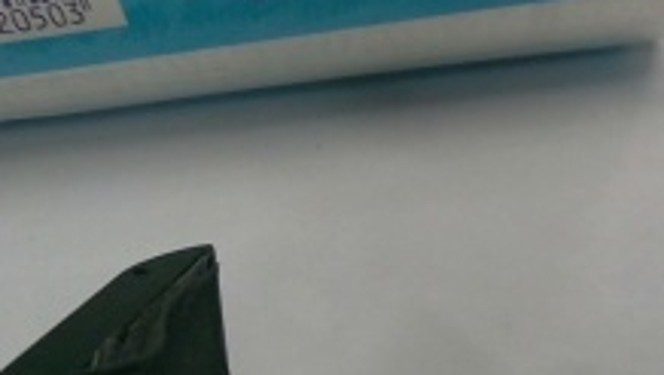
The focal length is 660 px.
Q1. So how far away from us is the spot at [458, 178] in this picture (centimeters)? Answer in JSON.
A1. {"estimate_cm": 14.9}

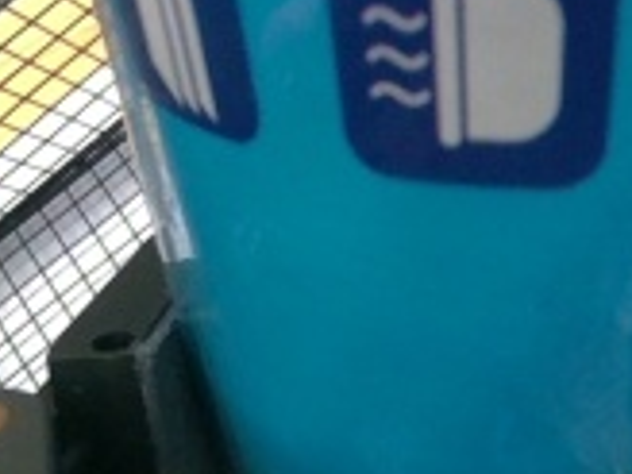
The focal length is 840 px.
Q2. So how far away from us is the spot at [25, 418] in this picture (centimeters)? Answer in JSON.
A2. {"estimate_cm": 7.6}

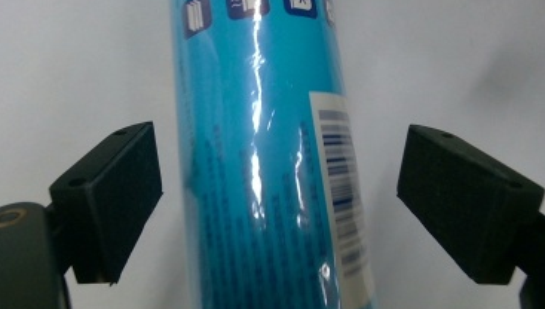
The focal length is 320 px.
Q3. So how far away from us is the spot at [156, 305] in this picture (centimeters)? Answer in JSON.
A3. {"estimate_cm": 13.4}

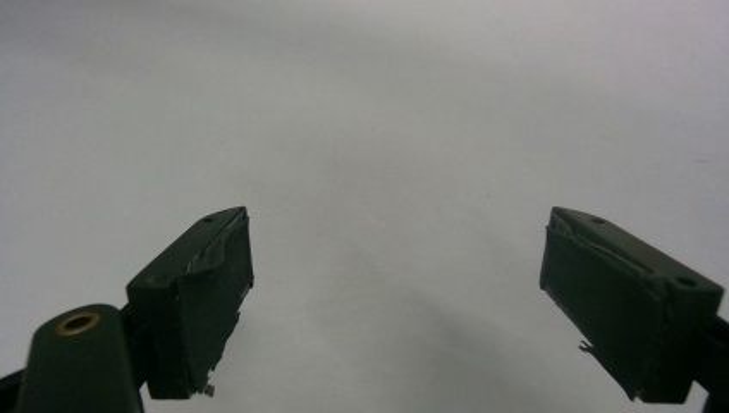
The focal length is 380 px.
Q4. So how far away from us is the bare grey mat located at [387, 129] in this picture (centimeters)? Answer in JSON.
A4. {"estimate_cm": 17.4}

